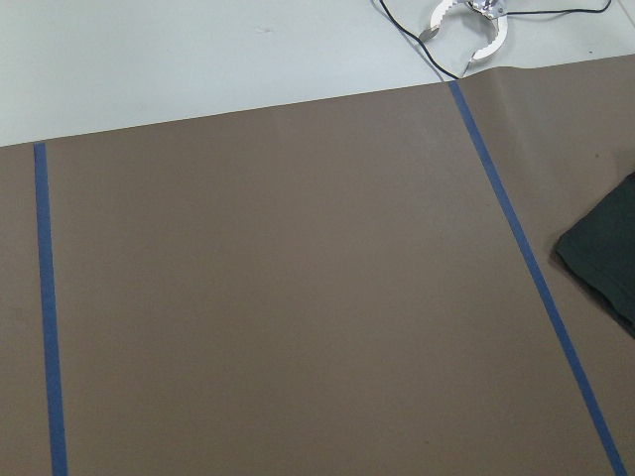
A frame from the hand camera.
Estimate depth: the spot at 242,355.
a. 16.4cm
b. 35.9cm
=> b. 35.9cm
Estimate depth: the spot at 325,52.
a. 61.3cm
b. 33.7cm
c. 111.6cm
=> a. 61.3cm
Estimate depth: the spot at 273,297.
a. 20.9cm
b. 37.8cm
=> b. 37.8cm
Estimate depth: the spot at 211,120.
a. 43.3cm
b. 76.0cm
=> a. 43.3cm
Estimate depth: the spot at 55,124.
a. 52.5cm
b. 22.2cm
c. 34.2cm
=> a. 52.5cm
